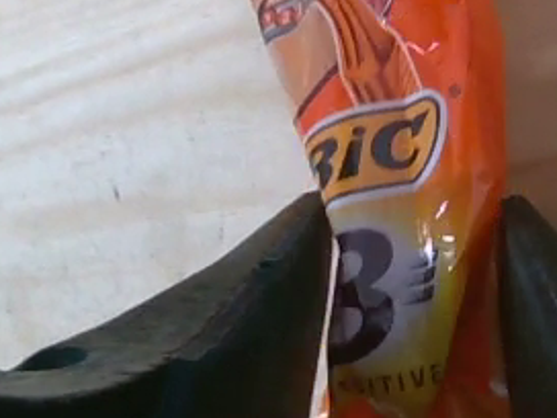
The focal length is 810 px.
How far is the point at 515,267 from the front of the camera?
10.9 cm

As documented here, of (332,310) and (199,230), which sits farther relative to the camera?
(199,230)

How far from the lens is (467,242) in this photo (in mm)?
127

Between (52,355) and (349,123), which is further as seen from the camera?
(349,123)

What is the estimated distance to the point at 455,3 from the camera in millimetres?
129

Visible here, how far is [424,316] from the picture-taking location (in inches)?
5.06

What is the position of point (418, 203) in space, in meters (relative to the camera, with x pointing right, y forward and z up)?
(0.022, 0.129, 0.001)

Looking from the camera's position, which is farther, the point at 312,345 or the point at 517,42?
the point at 517,42

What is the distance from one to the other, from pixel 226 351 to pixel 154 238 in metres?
0.12

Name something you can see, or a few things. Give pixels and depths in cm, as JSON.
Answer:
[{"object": "orange packet", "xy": [383, 37], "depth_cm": 13.2}]

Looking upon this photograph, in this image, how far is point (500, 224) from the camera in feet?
0.42

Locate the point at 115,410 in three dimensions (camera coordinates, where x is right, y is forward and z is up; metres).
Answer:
(-0.011, 0.060, -0.014)

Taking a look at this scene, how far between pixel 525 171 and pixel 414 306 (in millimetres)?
40

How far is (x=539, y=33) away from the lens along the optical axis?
0.15 meters

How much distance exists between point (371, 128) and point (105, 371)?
70 mm

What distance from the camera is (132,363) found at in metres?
0.08

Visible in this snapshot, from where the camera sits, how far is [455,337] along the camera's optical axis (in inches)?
5.15

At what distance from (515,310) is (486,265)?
2.3 cm
